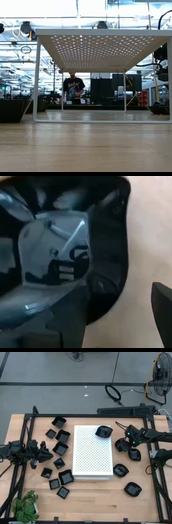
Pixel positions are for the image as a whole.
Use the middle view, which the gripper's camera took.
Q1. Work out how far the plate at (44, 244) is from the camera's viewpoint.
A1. 12.4 cm

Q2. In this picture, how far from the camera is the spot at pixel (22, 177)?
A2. 11.9 cm

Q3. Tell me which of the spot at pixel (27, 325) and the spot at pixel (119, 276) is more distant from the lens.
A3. the spot at pixel (119, 276)

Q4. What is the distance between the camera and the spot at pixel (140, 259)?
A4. 11.8 cm

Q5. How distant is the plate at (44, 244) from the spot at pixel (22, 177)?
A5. 4.2 cm

